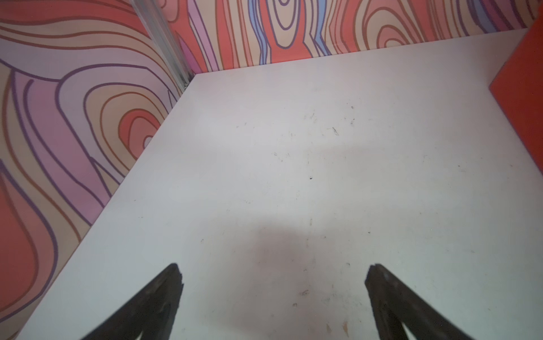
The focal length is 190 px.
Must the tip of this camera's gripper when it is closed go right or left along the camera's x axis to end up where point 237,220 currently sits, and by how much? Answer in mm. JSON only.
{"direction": "left", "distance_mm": 39}

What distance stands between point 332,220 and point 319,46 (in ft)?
1.221

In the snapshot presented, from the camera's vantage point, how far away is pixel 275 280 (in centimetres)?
16.8

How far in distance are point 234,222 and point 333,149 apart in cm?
14.7

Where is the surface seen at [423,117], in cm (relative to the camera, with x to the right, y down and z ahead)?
(19.4, -5.9, 24.4)

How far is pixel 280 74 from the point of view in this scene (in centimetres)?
37.9

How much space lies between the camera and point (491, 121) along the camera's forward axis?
0.219 metres

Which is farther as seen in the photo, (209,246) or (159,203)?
(159,203)

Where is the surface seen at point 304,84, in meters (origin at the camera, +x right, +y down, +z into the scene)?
(0.058, -0.141, 0.345)

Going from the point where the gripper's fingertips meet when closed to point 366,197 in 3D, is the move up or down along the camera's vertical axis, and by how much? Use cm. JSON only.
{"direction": "up", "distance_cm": 2.1}

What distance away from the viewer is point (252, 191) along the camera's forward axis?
22.8 cm

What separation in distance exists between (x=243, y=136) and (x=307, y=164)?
0.368ft

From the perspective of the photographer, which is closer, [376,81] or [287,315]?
[287,315]

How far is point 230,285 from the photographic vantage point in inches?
6.79

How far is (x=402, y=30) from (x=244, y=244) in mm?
465

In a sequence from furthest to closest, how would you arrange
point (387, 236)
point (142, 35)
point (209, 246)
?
point (142, 35) > point (209, 246) > point (387, 236)

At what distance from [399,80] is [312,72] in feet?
0.469

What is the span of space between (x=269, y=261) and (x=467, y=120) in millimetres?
277

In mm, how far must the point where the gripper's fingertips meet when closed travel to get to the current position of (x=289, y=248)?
91

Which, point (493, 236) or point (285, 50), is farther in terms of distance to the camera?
point (285, 50)

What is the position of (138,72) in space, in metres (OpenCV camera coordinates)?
(-0.271, -0.179, 0.383)

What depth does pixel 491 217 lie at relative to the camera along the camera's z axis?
16.3cm

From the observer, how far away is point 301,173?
23.0cm

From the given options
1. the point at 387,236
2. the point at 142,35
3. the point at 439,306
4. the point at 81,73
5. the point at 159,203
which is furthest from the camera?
the point at 142,35

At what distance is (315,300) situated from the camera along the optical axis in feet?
0.503

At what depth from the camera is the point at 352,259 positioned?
0.165 metres

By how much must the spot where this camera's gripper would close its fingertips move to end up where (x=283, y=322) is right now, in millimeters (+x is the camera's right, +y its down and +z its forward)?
(9, 64, 54)
